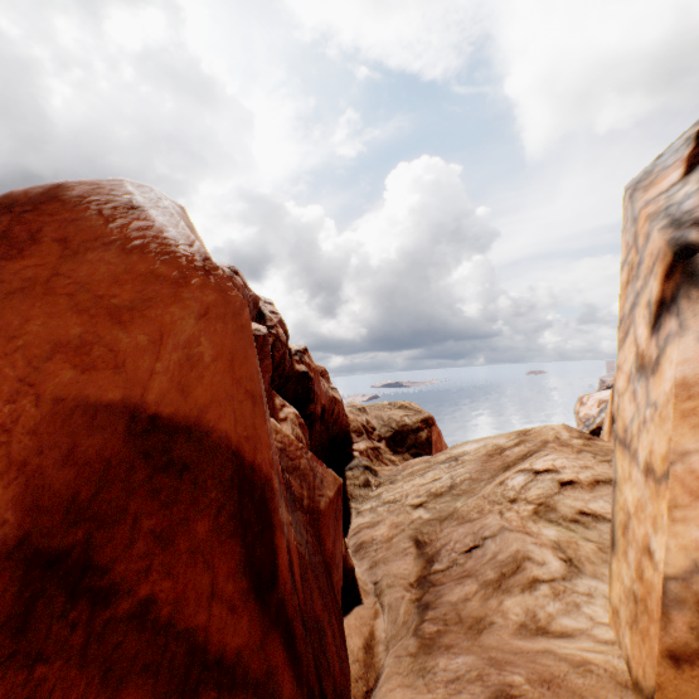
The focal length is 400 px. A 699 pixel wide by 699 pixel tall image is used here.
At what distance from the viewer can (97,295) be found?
1813 mm

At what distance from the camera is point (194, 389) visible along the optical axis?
1.72 metres

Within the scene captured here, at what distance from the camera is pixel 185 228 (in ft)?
8.24

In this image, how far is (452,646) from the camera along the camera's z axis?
23.4 ft

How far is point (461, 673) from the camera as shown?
21.0 feet

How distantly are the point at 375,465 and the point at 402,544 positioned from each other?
10.3 m

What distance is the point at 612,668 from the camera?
5.72 metres

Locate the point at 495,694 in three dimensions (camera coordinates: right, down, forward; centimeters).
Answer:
(200, 474, 573)

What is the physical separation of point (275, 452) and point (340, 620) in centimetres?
138

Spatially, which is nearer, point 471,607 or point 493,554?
point 471,607

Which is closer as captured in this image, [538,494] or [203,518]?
[203,518]

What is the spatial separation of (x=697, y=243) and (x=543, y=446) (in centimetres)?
1041

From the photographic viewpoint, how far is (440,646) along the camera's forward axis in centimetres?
725

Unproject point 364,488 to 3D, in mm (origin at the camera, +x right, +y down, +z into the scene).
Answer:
(680, 6558, 19334)

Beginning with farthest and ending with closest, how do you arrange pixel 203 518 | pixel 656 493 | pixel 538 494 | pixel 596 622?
pixel 538 494, pixel 596 622, pixel 656 493, pixel 203 518

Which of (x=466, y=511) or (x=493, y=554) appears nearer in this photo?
(x=493, y=554)

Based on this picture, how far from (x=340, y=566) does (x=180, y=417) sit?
2.07m

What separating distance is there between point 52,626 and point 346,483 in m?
19.3

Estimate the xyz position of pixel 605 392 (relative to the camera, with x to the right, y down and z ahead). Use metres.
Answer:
(27.33, 4.55, 44.06)

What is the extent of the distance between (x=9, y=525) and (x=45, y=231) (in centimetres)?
149

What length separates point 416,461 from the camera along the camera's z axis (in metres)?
20.8

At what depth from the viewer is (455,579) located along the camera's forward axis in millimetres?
9525

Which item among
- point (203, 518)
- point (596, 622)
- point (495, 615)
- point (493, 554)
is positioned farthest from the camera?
point (493, 554)
